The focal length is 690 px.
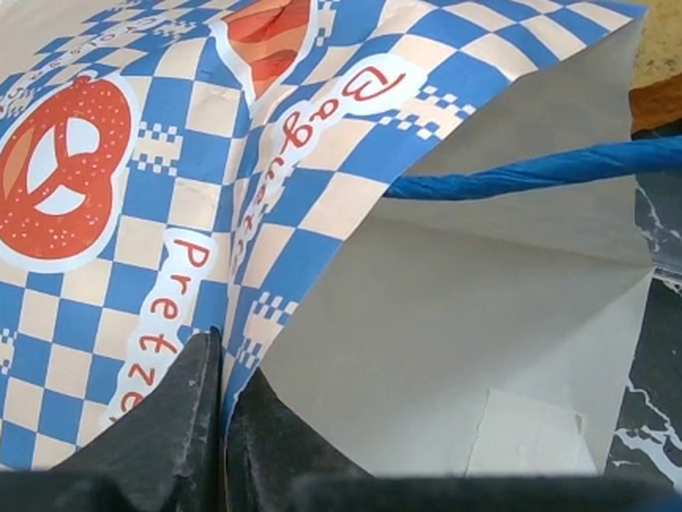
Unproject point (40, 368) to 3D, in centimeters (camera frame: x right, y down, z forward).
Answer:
(-7.4, 2.8, 15.9)

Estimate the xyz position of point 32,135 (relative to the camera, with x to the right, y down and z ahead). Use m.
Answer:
(-0.086, -0.034, 0.180)

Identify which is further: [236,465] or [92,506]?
[236,465]

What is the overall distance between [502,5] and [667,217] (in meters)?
0.282

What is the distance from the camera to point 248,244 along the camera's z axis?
131 mm

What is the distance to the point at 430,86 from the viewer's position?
5.17 inches

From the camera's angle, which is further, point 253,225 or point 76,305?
point 76,305

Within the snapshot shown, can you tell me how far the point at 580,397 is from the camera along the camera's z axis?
1.142ft

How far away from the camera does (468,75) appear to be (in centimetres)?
13.2

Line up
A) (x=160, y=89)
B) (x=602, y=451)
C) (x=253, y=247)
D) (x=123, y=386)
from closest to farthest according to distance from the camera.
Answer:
(x=253, y=247) < (x=123, y=386) < (x=160, y=89) < (x=602, y=451)

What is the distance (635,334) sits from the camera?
35.7 cm

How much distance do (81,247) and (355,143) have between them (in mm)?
78

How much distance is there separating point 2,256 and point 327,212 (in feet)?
0.327

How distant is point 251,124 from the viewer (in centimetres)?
15.7

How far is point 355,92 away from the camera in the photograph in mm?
135

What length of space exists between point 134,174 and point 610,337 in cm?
26.6

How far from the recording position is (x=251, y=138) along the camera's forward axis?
0.152m
